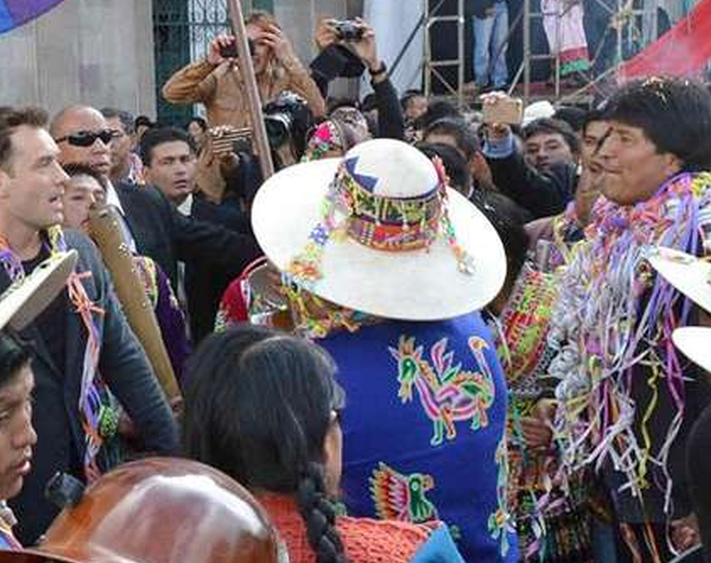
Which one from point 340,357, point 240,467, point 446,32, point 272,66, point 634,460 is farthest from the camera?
point 446,32

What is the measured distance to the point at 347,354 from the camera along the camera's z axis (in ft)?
12.9

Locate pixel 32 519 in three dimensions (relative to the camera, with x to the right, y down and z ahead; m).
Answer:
(-0.86, 0.64, 4.57)

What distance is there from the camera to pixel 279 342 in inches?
121

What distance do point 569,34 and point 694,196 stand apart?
562 inches

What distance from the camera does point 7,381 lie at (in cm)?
327

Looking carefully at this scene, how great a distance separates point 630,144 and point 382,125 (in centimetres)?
256

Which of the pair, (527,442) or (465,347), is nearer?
(465,347)

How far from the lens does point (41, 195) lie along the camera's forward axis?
5074 mm

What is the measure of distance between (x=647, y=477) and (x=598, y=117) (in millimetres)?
1097

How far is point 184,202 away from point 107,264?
91.6 inches

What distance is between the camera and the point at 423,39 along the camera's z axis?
1875cm

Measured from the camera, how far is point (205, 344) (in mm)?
3142

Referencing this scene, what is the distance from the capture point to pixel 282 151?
7.68m

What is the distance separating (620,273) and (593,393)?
35 cm

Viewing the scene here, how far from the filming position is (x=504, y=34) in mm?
19295

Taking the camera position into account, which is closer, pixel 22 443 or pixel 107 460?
pixel 22 443

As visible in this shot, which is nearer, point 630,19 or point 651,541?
point 651,541

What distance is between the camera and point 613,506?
5.08m

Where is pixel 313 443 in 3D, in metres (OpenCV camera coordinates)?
(-0.07, 0.28, 2.97)

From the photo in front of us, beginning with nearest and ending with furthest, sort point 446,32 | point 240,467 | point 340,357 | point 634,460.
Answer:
point 240,467 → point 340,357 → point 634,460 → point 446,32

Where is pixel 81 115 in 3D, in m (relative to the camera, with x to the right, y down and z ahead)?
(-1.02, -0.62, 6.47)

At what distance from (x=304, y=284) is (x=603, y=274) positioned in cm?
127
